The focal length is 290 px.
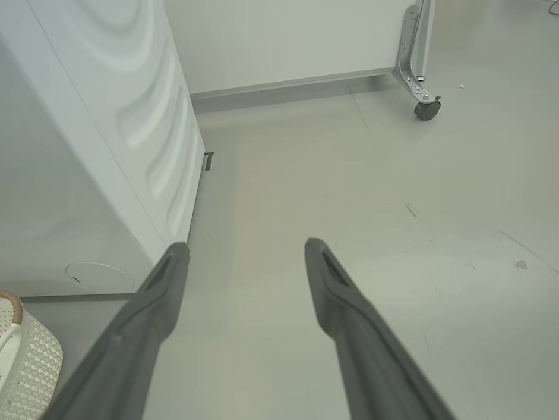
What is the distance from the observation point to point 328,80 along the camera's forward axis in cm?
90.8

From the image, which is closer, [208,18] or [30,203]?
[30,203]

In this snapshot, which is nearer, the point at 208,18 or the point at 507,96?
the point at 208,18

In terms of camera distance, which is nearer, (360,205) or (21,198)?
(21,198)

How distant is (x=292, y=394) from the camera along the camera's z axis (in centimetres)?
41.6

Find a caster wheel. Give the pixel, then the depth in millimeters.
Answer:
(427, 107), 811 millimeters

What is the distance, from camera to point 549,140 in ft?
2.452

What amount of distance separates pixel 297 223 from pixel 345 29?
570mm

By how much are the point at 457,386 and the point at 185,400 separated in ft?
1.265

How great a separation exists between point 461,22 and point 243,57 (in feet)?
3.351

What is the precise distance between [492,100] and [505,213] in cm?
43.8

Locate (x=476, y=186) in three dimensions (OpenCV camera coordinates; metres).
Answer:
(0.423, -0.050, 0.666)

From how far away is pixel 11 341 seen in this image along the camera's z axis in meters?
0.440

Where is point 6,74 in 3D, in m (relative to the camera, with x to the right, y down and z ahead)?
(-0.224, -0.113, 0.213)

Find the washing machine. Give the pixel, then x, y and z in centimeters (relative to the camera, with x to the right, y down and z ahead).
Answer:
(76,147), at (-20.4, -6.4, 27.6)

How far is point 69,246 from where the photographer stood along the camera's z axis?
1.289 feet

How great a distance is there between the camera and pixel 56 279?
46.1 cm

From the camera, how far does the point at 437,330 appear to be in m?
0.473

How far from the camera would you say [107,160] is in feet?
1.066
